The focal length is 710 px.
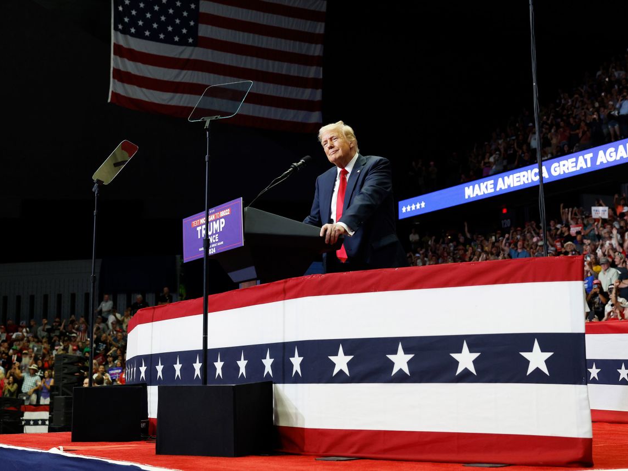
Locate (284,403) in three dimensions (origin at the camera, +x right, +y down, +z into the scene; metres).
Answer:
(-0.14, 0.82, 3.45)

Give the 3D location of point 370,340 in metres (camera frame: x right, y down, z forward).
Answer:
(0.26, 0.47, 3.21)

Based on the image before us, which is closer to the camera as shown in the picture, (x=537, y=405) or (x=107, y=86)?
(x=537, y=405)

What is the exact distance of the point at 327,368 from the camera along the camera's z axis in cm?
331

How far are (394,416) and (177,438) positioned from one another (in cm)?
104

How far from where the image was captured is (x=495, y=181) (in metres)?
16.0

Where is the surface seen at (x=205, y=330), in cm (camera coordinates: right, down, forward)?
(-53, 47, 347)

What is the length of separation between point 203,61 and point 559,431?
14.3 metres

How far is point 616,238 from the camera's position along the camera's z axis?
1155cm

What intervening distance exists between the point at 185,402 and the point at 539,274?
5.55 ft

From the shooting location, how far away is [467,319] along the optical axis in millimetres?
2999

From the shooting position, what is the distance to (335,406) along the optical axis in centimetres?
325

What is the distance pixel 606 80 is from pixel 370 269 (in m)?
14.4

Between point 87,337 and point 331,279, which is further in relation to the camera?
point 87,337

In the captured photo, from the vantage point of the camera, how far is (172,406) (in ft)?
11.0

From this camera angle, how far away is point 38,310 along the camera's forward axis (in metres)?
20.4

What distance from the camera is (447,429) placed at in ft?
9.65

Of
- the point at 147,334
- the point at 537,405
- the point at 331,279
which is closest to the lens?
the point at 537,405

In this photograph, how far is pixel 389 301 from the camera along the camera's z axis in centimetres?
319

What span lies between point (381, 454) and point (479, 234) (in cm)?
1529

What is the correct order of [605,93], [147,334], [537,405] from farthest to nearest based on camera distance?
[605,93] → [147,334] → [537,405]

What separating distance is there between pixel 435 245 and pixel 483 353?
15.3 metres

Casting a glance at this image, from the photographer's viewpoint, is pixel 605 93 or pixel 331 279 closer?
pixel 331 279
